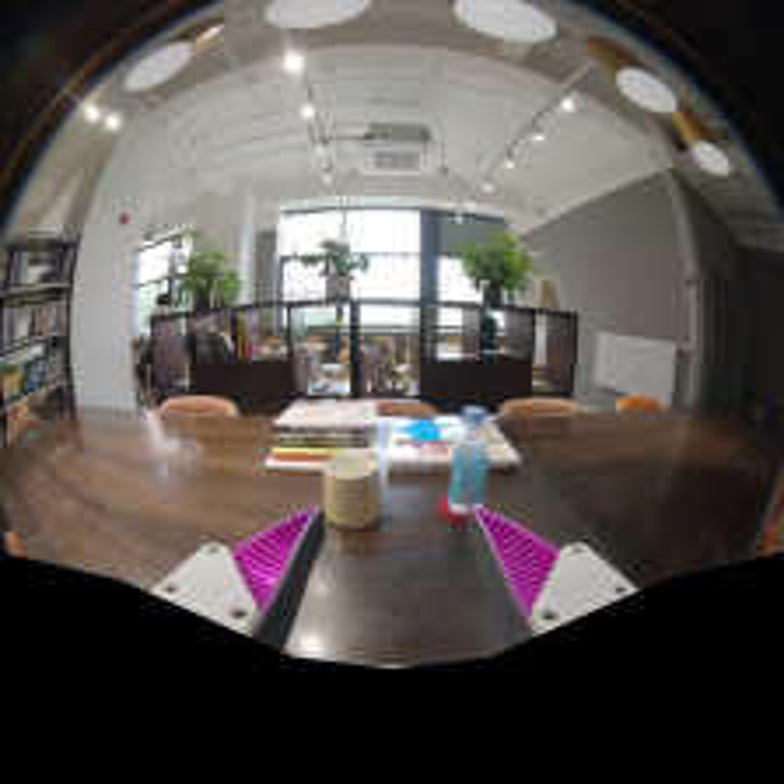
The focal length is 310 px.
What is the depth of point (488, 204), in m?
5.15
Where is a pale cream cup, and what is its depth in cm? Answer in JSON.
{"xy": [351, 495], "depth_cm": 41.6}
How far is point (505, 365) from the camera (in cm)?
180.4
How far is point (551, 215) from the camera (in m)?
4.30
